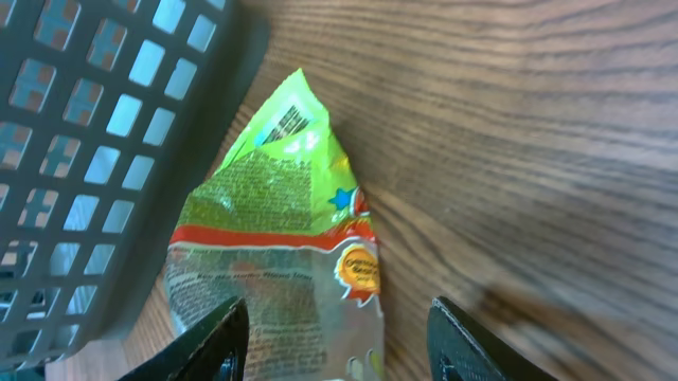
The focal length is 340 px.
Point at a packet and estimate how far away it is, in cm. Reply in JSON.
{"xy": [273, 242], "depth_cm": 14.5}
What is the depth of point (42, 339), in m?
0.249
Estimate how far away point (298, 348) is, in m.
0.120
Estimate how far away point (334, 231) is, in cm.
15.3
